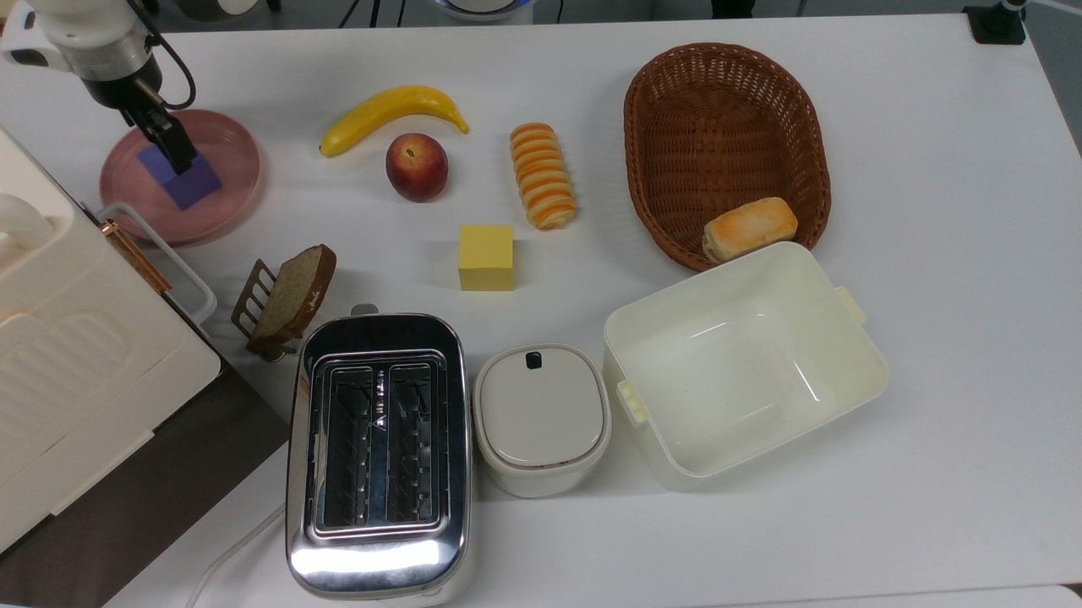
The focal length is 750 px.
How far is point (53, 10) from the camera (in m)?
0.649
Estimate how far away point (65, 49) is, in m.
0.696
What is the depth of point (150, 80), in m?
0.781
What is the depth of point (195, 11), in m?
0.681
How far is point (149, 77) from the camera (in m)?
0.777
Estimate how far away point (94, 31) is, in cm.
68.5
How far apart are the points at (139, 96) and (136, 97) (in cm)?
0.3
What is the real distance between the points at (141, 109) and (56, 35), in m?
0.122
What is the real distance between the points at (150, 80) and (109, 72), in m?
0.055
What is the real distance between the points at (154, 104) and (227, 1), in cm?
19.3
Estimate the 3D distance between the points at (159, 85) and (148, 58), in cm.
3.7
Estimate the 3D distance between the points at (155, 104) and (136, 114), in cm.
3.2
